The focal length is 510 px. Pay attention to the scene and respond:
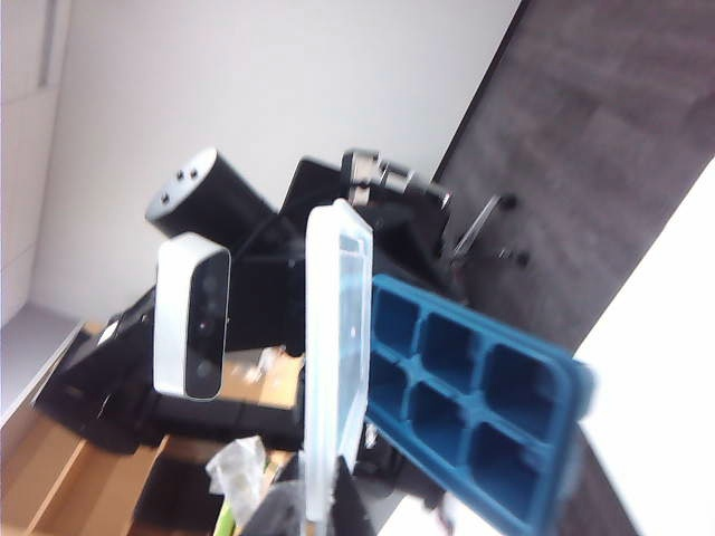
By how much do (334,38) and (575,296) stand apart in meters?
1.987

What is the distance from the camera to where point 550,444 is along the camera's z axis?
15.0 cm

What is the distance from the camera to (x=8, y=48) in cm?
243.3

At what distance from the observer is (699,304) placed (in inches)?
16.86

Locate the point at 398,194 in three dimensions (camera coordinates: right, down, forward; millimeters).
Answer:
(133, -277, 1960)

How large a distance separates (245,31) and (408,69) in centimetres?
92.6

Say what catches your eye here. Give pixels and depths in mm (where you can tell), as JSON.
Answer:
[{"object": "lid", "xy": [334, 367]}, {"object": "ice cube tray", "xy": [470, 401], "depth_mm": 170}]

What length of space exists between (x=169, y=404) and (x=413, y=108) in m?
2.751

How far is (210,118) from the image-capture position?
2.980 m

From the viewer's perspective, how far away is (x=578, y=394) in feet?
0.476

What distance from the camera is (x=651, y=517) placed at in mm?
406

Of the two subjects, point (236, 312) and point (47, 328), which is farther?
point (47, 328)

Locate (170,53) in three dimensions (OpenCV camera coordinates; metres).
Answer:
(-1.066, -1.177, 2.815)

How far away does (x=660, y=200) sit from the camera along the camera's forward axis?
1440 millimetres

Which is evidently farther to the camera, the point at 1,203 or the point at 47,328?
the point at 47,328

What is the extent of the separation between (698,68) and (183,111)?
2521 millimetres

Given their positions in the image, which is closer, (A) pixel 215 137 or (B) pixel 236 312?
(B) pixel 236 312

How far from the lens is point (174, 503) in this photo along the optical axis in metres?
2.594
